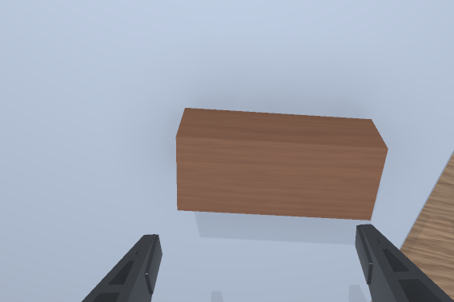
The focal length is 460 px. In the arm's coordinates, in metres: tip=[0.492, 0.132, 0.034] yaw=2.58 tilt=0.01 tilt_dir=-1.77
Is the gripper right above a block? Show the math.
Block: at (278, 164)
Spot straight below the gripper: (256, 175)
Gap right in the picture ≈ 0.009 m
Gap up in the picture ≈ 0.004 m
Picture right, in the arm's axes = (cos(yaw), sin(yaw)) = (cos(2.58), sin(2.58)) = (-0.846, 0.533)
Picture up, in the arm's axes = (-sin(yaw), cos(yaw)) = (-0.533, -0.846)
Move = gap right × picture right + gap up × picture up = 0.009 × (-0.846, 0.533) + 0.004 × (-0.533, -0.846) = (-0.010, 0.001) m
Goal = tip + move = (0.492, 0.132) + (-0.010, 0.001) = (0.482, 0.133) m
Length of the move = √((-0.010)² + 0.001²) = 0.010 m
Lined up (within 0.02 m)? 0.010 < 0.02, so yes
